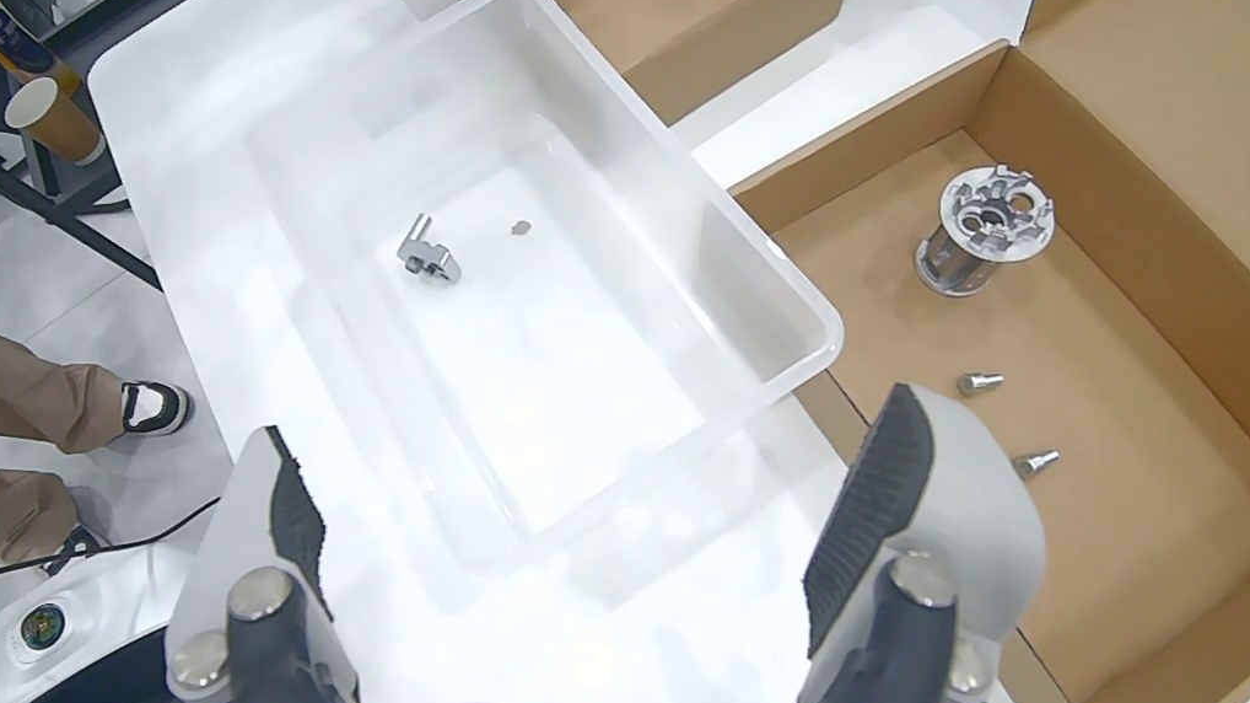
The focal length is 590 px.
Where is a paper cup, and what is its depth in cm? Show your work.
Location: (41, 112)
Edge pixels: (19, 89), (86, 163)
Size in the image = sqrt((86 - 19)**2 + (163 - 89)**2) = 100 px
True size ~ 11.1 cm
Distance from the camera = focal length * true size / size in the image = 590 * 11.1 / 100 = 65.5 cm
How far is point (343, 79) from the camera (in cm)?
34.6
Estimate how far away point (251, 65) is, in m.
0.481
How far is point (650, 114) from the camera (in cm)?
30.8
